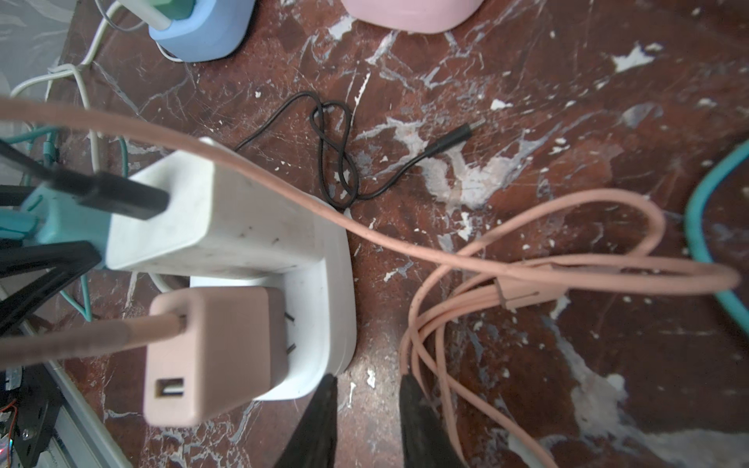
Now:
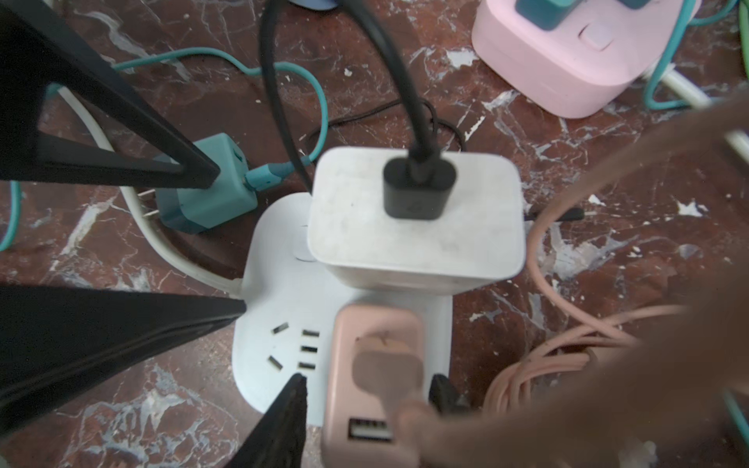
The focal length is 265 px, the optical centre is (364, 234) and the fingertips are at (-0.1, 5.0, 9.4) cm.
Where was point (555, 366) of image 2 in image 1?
[463, 306]
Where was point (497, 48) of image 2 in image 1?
[357, 2]
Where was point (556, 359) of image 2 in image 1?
[457, 299]
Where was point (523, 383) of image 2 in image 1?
[432, 332]
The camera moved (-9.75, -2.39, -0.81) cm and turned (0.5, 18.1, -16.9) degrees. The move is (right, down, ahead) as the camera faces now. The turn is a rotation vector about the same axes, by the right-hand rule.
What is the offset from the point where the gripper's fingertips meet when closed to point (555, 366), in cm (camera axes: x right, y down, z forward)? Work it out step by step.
In image 1: (463, 306)
Lens distortion: small
With the camera's turn undone = (463, 306) rotated by (-0.5, -18.1, 16.9) degrees = (353, 317)
Disparity in x = 353 - 555 = -202 px
Pixels from centre = 353 - 364 = -11 px
Depth = (focal length * move right - pixels from centre * move ahead) / disparity = (265 * (-9.75) - (-11) * (-0.81)) / (-202) = (-2583.75 - 8.91) / (-202) = -2592.66 / (-202) = 12.8 cm
Right of the camera ~ 9.3 cm
Down from the camera ~ 6.0 cm
Offset = (right, down, depth) - fingertips = (9.3, 6.0, 12.8) - (-0.1, 5.0, 9.4) = (9.4, 1.0, 3.4) cm
Would closing now pinch that exact spot? no
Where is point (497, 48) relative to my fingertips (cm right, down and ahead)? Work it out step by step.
In image 1: (357, 2)
Lens distortion: small
With the camera's turn undone = (357, 2) rotated by (-0.5, -18.1, 16.9) degrees = (342, -2)
Disparity in x = 342 - 497 = -155 px
Pixels from centre = 342 - 364 = -22 px
Depth = (focal length * move right - pixels from centre * move ahead) / disparity = (265 * (-9.75) - (-22) * (-0.81)) / (-155) = (-2583.75 - 17.82) / (-155) = -2601.57 / (-155) = 16.8 cm
Right of the camera ~ 8.4 cm
Down from the camera ~ -11.1 cm
Offset = (right, down, depth) - fingertips = (8.4, -11.1, 16.8) - (-0.1, 5.0, 9.4) = (8.5, -16.1, 7.4) cm
Would closing now pinch that exact spot? no
